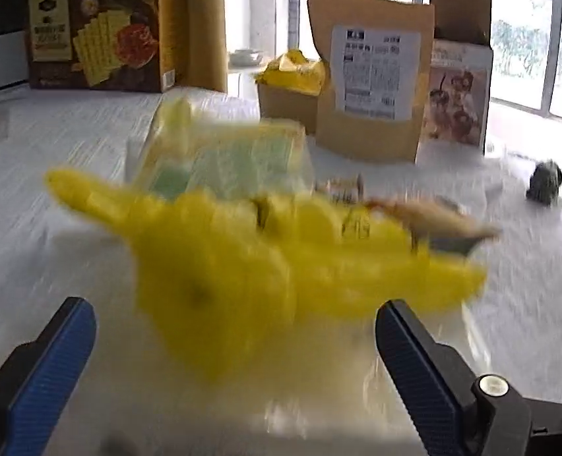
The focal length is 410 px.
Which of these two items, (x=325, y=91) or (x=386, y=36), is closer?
(x=386, y=36)

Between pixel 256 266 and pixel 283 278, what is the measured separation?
0.039 feet

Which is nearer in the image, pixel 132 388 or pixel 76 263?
pixel 132 388

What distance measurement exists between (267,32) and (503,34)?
134.5 centimetres

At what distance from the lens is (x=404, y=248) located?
0.183 m

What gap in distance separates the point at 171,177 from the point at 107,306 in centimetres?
9.0

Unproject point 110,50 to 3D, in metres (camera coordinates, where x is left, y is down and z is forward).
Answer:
(0.304, -0.319, 0.631)

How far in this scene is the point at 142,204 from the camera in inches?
7.34

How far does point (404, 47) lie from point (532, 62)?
187.9 cm

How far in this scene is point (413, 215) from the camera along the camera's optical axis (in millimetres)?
232

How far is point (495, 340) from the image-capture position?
0.698 feet

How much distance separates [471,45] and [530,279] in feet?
0.940

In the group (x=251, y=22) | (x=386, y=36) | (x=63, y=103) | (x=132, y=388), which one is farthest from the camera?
(x=251, y=22)

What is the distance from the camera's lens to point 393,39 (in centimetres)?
37.9

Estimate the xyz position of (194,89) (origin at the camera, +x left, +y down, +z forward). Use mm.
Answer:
(157, -254, 700)

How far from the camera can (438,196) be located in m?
0.371

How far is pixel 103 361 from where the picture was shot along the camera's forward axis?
0.631 feet

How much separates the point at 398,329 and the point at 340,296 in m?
0.062

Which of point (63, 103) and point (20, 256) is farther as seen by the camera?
point (63, 103)

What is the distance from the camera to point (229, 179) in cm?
23.9

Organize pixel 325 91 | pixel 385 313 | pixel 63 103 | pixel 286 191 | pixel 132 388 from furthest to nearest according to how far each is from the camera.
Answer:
1. pixel 63 103
2. pixel 325 91
3. pixel 286 191
4. pixel 132 388
5. pixel 385 313

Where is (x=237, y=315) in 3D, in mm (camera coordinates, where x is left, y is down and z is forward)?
(16, 34, 154)

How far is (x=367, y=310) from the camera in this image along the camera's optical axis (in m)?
0.166
